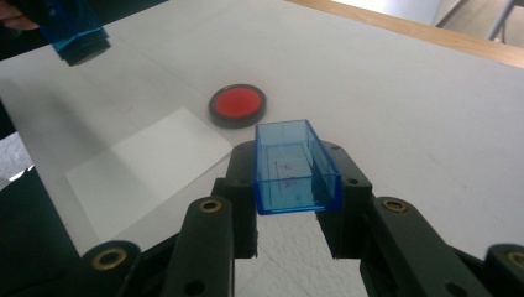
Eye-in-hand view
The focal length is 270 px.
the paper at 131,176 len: 15 cm.
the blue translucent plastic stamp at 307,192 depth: 8 cm.
